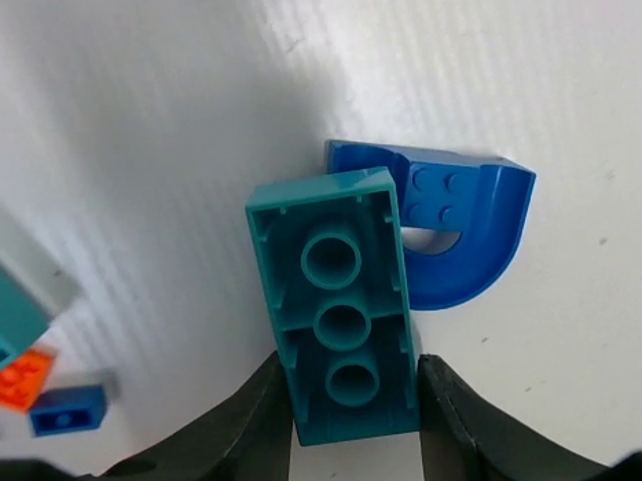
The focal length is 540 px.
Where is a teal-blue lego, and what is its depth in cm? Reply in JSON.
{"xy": [325, 232], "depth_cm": 10.8}
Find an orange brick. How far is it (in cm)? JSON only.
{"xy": [14, 389], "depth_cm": 13.6}
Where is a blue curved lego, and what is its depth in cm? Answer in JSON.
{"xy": [472, 197], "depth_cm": 13.4}
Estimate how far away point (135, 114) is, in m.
0.126
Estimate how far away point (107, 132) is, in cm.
12.6
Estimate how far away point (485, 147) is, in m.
0.143
